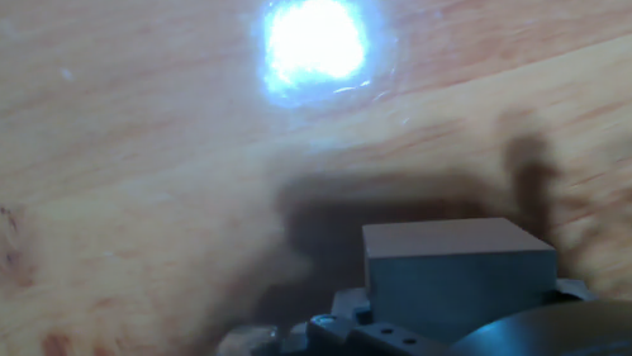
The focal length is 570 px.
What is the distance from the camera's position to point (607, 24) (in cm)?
28.0

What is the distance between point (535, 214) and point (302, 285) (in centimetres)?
12.5

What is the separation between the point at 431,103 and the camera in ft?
0.93

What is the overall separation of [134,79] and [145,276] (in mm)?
97

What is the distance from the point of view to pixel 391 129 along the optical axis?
0.28 meters

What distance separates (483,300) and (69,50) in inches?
8.81

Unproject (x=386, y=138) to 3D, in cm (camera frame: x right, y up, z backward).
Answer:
(3.6, 2.0, -28.5)

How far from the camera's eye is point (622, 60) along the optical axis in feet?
0.92

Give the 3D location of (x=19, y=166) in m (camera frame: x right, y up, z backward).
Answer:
(-0.141, 0.006, -0.286)

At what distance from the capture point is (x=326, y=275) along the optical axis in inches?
11.48

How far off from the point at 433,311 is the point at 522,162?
0.15m

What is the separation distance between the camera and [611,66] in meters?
0.28

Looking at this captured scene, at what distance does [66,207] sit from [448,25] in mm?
207

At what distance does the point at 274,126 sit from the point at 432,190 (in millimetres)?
86

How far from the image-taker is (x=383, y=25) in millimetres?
279

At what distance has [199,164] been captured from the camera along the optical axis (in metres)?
0.29

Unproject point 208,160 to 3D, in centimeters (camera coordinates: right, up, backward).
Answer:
(-5.3, 0.9, -28.6)

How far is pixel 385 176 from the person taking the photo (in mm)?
287
